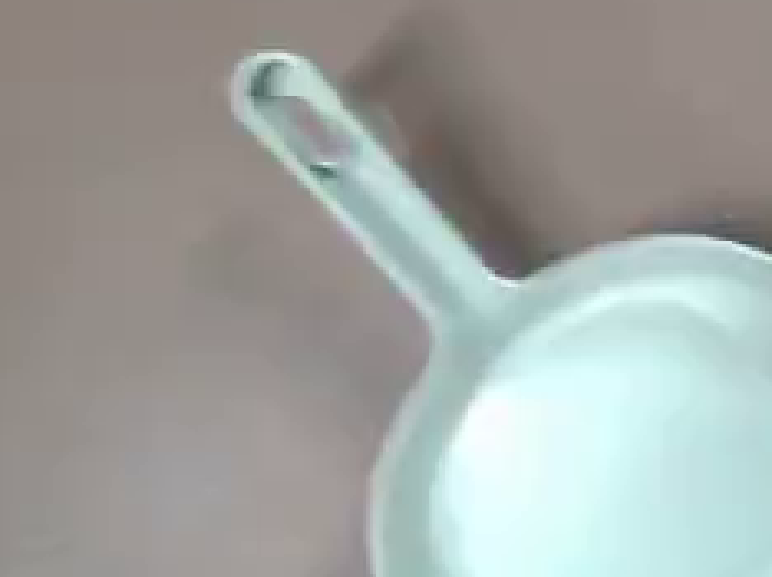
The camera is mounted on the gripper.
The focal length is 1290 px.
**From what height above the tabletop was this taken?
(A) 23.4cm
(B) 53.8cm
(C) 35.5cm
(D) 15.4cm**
B

